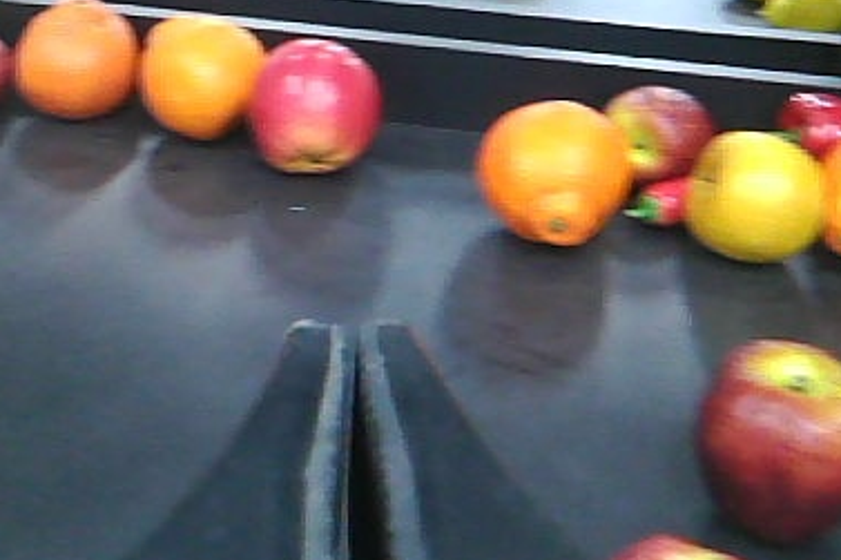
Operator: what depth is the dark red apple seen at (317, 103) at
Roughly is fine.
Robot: 768mm.
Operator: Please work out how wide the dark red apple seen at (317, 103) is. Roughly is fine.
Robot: 93mm.
